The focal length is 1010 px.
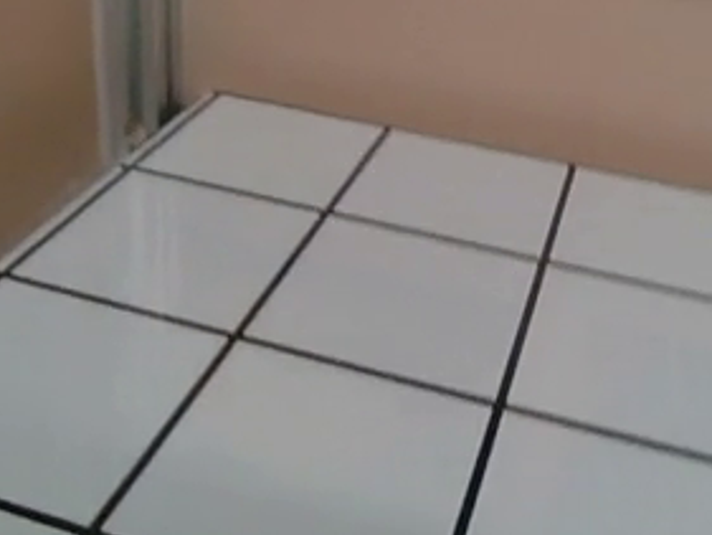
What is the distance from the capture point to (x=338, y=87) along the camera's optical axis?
550mm

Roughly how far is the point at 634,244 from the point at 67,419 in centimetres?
25.5

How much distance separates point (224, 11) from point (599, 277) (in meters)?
0.260

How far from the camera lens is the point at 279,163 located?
495mm

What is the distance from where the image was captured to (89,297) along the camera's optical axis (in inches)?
15.45

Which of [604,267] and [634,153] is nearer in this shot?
[604,267]

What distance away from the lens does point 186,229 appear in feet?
1.434

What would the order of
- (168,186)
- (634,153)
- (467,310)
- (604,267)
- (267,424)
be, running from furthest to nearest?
1. (634,153)
2. (168,186)
3. (604,267)
4. (467,310)
5. (267,424)

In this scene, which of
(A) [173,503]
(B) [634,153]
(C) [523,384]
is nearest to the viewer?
(A) [173,503]

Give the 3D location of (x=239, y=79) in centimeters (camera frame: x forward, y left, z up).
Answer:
(56.7, 6.6, 10.7)

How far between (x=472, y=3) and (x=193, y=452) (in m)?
0.286

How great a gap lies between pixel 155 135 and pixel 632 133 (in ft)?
0.805

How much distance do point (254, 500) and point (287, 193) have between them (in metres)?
0.189

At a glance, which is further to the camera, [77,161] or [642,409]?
[77,161]

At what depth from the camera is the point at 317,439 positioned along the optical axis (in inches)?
13.17

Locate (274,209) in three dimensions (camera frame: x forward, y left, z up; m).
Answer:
(0.456, 0.036, 0.027)

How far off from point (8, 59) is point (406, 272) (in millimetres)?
208

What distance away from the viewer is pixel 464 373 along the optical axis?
0.366 metres

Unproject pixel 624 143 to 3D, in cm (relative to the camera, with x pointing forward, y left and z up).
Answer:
(51.6, -14.0, 6.5)

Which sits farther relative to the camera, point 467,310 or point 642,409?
point 467,310

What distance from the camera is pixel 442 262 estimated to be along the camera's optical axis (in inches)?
16.82

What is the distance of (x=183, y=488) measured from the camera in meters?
0.313

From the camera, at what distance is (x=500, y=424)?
1.134 feet
